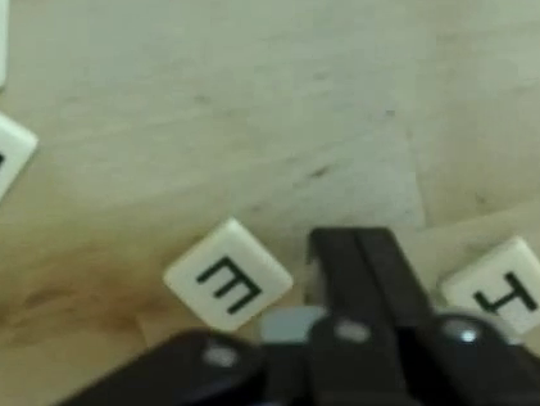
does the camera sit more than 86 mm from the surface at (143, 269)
Yep
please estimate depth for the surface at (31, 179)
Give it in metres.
0.172 m
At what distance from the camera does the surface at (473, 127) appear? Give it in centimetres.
17.9 cm
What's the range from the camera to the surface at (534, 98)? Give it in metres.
0.178 m
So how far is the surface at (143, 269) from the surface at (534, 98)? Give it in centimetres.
8.0 cm
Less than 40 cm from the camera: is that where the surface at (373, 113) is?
Yep
